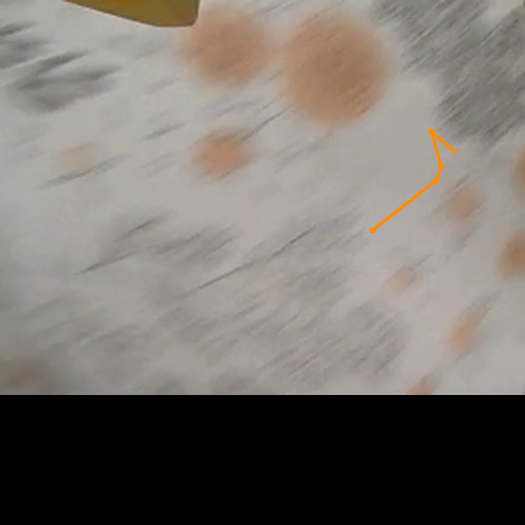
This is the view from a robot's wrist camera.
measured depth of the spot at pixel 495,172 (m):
0.313
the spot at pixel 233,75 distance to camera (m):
0.280
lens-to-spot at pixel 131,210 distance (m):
0.277
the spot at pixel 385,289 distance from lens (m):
0.306
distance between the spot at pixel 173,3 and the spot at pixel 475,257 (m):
0.253
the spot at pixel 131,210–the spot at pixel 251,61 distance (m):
0.069
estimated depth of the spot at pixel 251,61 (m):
0.281
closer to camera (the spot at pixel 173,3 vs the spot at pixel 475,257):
spot at pixel 173,3
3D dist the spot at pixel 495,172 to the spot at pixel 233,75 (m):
0.118
